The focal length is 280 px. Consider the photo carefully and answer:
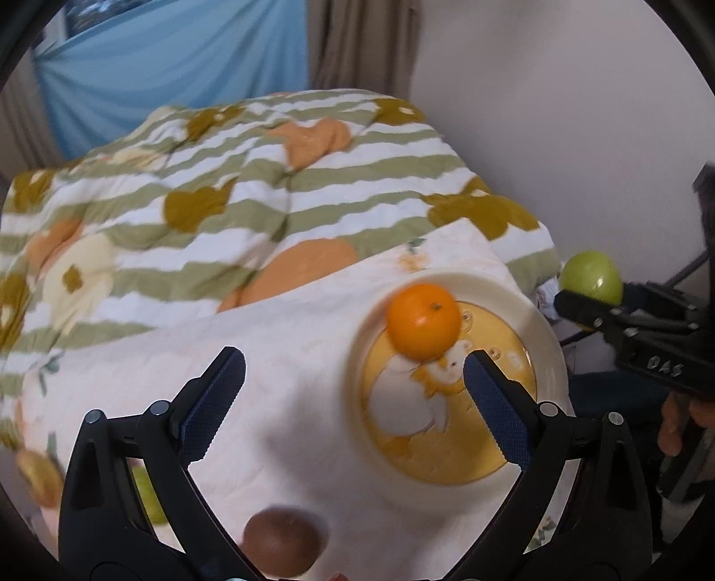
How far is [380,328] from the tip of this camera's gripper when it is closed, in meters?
0.09

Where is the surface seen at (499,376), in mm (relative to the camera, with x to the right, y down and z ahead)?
(52, 37, 85)

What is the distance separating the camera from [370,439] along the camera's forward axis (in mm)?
172

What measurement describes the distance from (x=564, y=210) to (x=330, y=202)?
1.991ft

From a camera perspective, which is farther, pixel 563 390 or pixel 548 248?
pixel 548 248

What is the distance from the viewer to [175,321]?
14.24 inches

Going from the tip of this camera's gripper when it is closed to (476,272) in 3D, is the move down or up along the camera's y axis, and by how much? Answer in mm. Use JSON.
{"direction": "up", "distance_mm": 35}

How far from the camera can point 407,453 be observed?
17.0 centimetres

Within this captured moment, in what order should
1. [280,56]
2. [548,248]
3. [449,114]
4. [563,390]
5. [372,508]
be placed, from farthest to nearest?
1. [280,56]
2. [449,114]
3. [548,248]
4. [563,390]
5. [372,508]

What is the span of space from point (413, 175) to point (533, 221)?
310 millimetres

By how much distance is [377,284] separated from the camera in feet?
0.87

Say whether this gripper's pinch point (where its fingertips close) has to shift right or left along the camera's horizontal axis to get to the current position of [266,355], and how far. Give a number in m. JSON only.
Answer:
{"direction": "left", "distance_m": 0.074}

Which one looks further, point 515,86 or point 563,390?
point 515,86

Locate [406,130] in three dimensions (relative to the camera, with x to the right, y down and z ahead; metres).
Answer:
(0.153, -0.431, 0.739)

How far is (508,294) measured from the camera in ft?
0.72

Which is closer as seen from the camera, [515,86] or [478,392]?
[478,392]

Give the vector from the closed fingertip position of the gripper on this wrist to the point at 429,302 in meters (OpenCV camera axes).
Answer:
(0.051, -0.015, 0.055)

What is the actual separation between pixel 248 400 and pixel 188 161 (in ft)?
2.46

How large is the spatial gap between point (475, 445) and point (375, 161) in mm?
643

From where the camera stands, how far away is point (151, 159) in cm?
61.7

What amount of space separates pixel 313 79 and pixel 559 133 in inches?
40.70

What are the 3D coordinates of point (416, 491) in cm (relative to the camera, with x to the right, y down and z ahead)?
(4.2, 15.1, 14.3)

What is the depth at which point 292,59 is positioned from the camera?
38.19 inches

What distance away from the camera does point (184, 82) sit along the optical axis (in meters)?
0.82

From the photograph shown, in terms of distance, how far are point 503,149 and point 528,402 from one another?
856 mm

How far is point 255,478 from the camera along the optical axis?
0.509ft

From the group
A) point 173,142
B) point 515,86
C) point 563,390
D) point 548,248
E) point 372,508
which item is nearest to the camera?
point 372,508
